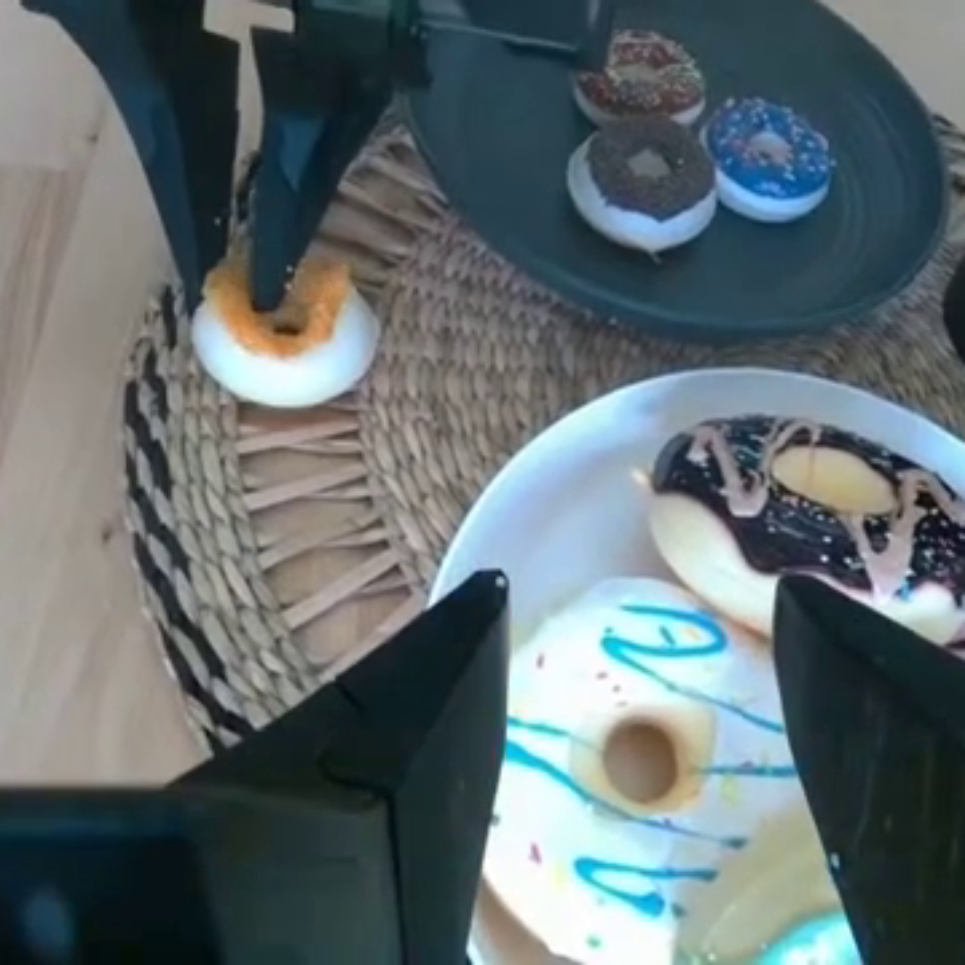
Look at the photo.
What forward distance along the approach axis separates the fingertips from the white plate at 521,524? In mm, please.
about 112 mm
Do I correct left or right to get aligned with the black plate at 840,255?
right
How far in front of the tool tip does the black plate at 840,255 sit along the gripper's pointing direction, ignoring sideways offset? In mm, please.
about 215 mm
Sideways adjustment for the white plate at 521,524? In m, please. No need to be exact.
0.02 m left
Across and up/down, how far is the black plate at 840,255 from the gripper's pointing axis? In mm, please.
82 mm right and 21 mm up
